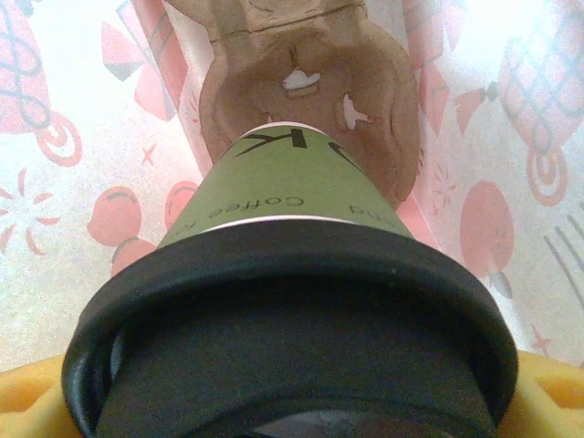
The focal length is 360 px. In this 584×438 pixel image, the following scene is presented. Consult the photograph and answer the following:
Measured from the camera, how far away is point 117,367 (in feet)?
0.206

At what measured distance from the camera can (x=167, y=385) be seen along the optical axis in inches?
1.98

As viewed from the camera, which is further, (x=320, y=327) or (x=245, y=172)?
(x=245, y=172)

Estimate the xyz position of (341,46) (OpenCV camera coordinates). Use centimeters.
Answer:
(2.2, -7.9, 16.0)

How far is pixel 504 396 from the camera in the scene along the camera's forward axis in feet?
0.211

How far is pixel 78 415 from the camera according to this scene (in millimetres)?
60

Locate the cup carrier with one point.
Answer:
(301, 100)

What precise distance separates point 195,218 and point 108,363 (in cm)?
3.0

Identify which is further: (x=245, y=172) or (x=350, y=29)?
(x=350, y=29)

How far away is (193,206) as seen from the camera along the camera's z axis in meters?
0.082

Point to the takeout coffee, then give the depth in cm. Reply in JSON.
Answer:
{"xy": [282, 187], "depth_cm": 7.3}

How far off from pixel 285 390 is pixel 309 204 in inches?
1.30

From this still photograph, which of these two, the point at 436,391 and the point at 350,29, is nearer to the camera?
the point at 436,391

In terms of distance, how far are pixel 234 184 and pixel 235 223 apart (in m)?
0.021

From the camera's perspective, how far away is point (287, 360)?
46 mm

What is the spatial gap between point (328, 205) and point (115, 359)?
0.047 metres

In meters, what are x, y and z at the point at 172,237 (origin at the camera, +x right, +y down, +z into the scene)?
(-0.024, 0.003, 0.071)

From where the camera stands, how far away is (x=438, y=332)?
0.189ft

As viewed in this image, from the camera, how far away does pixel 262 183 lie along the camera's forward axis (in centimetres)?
7.6
